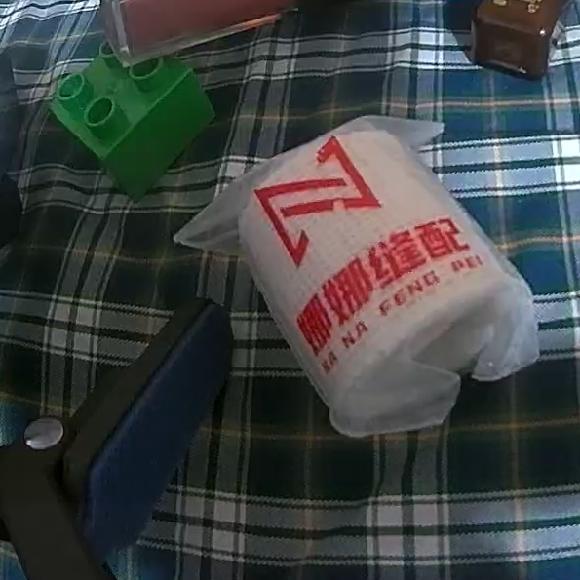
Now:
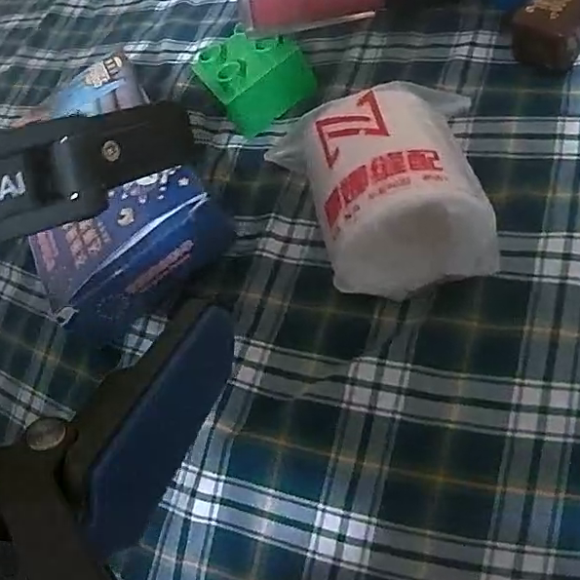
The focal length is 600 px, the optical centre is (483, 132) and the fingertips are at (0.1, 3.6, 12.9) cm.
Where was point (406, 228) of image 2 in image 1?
[433, 341]
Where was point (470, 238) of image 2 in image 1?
[510, 329]
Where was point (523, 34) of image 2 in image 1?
[490, 32]
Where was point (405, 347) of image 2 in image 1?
[433, 474]
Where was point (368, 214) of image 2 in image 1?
[383, 335]
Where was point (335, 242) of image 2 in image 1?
[330, 373]
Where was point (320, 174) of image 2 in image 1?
[277, 268]
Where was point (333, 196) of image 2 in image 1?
[313, 307]
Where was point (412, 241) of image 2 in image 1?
[440, 354]
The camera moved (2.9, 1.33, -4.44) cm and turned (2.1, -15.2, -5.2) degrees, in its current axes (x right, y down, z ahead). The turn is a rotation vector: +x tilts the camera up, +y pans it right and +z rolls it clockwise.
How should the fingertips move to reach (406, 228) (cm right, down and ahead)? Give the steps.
In image 1: (433, 341)
Lens distortion: small
Corrected for the turn = (433, 341) rotated by (-2.1, 15.2, 5.2) degrees = (573, 370)
Disparity in x = 573 - 406 = 167 px
Pixels from centre = 573 - 483 = 90 px
Depth = (focal length · move right - pixels from centre · move ahead) / disparity = (600 · 2.9 - 90 · (-4.44)) / 167 = (1740 - (-399.6)) / 167 = 2139.6 / 167 = 12.8 cm
Right of the camera = (x - centre x) · depth / focal length = (406 - 483) · 12.8 / 600 = -1.6 cm
Down from the camera = (y - centre y) · depth / focal length = (228 - 132) · 12.8 / 600 = 2.0 cm
Offset = (right, down, depth) - fingertips = (-1.6, 2.0, 12.8) - (0.1, 3.6, 12.9) = (-1.7, -1.6, -0.1) cm
Would closing now pinch that exact spot? maybe
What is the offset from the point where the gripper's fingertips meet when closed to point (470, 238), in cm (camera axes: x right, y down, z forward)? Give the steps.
In image 1: (510, 329)
Lens distortion: small
Corrected for the turn = (510, 329) rotated by (-2.1, 15.2, 5.2) degrees = (656, 373)
Disparity in x = 656 - 470 = 186 px
Pixels from centre = 656 - 483 = 173 px
Depth = (focal length · move right - pixels from centre · move ahead) / disparity = (600 · 2.9 - 173 · (-4.44)) / 186 = (1740 - (-768.12)) / 186 = 2508.12 / 186 = 13.5 cm
Right of the camera = (x - centre x) · depth / focal length = (470 - 483) · 13.5 / 600 = -0.3 cm
Down from the camera = (y - centre y) · depth / focal length = (238 - 132) · 13.5 / 600 = 2.4 cm
Offset = (right, down, depth) - fingertips = (-0.3, 2.4, 13.5) - (0.1, 3.6, 12.9) = (-0.4, -1.2, 0.6) cm
Would closing now pinch that exact spot? maybe
